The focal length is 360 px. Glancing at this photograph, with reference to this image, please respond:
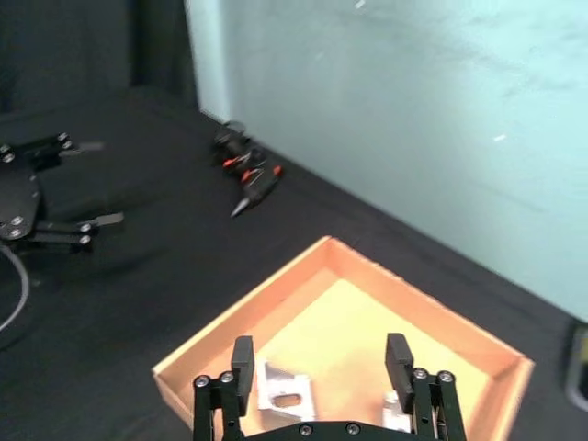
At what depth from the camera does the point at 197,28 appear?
2.886 ft

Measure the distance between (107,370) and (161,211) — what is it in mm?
199

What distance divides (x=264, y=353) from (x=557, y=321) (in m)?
0.29

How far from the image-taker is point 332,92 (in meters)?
0.78

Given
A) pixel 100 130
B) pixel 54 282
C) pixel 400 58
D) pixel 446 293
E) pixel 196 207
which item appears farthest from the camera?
pixel 400 58

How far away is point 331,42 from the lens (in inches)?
28.88

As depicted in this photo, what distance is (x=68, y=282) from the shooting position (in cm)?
34.2

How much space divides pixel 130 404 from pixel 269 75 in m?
0.81

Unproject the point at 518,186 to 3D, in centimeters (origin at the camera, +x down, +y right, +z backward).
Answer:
(-5.7, 37.6, -59.9)

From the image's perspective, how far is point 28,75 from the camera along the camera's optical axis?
0.66 meters

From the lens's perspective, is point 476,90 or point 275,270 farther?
point 476,90

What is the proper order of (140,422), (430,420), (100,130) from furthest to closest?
(100,130), (140,422), (430,420)

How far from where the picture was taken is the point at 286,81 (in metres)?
0.86

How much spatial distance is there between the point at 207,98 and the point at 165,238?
0.71 m

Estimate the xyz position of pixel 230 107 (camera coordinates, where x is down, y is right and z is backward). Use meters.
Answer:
(-0.336, -0.185, -1.061)

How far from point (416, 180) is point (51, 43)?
737 millimetres

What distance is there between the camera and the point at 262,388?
25.6 centimetres

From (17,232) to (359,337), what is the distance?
10.91 inches

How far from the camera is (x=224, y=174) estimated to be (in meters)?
0.51

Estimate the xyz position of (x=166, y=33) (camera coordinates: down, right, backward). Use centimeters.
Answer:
(-42.4, -28.5, -80.9)

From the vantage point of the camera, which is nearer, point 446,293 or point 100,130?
point 446,293

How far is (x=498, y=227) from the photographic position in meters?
0.65

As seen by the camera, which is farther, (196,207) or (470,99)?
(470,99)
